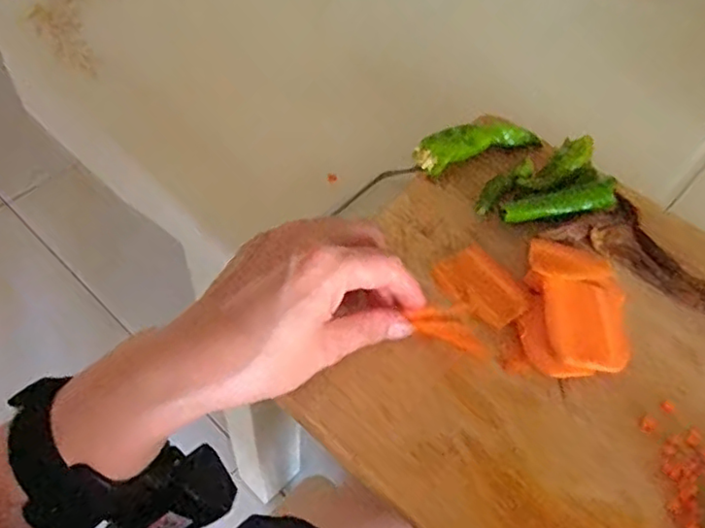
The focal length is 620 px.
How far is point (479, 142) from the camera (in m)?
0.385
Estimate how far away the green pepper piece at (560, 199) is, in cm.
36.6
